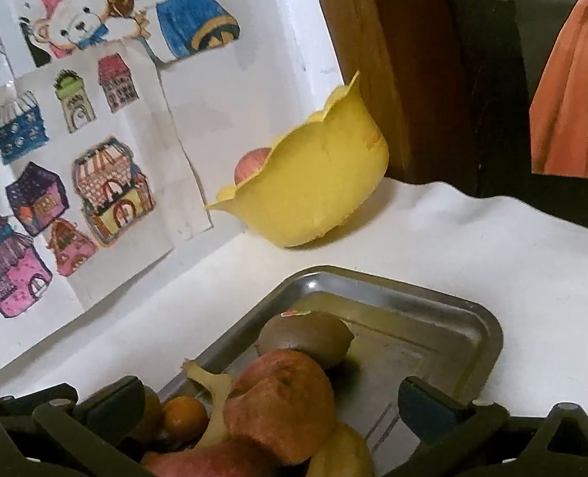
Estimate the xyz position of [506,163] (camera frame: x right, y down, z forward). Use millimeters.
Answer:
(381, -144, 628)

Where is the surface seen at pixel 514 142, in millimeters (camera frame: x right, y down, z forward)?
(384, -177, 598)

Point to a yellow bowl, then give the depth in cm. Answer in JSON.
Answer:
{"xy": [320, 187], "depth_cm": 34.5}

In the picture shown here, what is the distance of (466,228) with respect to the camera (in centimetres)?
37.3

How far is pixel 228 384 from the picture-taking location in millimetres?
247

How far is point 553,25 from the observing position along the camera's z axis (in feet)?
1.451

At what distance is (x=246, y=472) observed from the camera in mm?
145

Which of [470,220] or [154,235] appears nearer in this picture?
[470,220]

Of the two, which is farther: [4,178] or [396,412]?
[4,178]

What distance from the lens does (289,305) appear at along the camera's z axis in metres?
0.346

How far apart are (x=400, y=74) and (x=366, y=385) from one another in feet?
1.253

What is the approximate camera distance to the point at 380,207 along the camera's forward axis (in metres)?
0.459

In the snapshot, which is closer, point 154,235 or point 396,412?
point 396,412

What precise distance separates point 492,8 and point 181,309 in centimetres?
62.5

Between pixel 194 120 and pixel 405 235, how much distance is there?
0.272 m

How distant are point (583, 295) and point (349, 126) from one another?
0.247m

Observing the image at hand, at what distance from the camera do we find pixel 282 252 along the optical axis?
43.6cm

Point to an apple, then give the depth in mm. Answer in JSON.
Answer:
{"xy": [283, 407], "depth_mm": 177}

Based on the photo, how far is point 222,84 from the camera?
456mm

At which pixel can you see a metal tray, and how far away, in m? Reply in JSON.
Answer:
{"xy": [425, 292], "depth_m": 0.290}

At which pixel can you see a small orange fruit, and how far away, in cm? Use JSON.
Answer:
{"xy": [186, 417], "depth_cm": 23.7}

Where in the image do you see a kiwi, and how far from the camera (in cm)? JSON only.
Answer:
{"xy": [304, 339], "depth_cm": 24.3}
